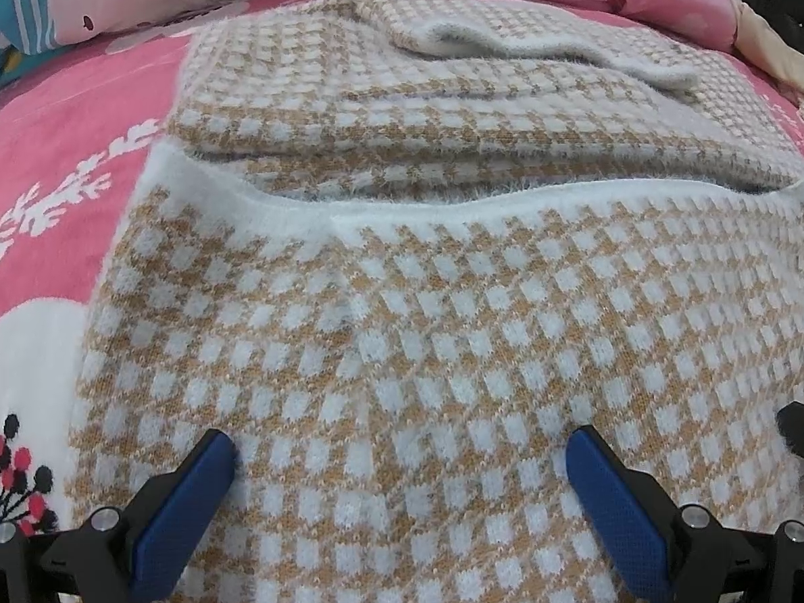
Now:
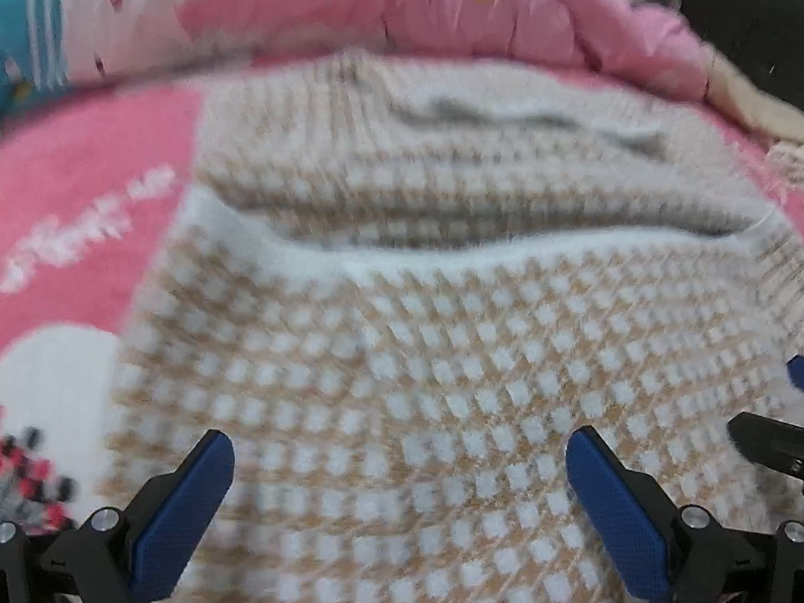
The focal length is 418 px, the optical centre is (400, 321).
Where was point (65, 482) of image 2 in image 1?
[44, 472]
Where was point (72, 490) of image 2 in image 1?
[51, 481]
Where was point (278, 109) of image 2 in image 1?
[263, 45]
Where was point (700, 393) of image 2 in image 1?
[742, 376]
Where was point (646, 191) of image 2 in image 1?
[682, 135]
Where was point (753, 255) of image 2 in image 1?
[794, 216]
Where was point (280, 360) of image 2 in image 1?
[257, 337]
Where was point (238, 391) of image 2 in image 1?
[211, 374]
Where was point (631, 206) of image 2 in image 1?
[665, 152]
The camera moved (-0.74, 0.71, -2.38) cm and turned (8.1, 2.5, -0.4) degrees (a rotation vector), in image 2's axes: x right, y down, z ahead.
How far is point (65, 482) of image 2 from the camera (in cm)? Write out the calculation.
Same point in image 1: (44, 472)
Lens distortion: too large to triangulate
Estimated depth: about 11.4 cm
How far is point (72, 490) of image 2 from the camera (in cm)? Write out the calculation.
Same point in image 1: (51, 481)
Lens distortion: too large to triangulate
Estimated depth: about 11.3 cm
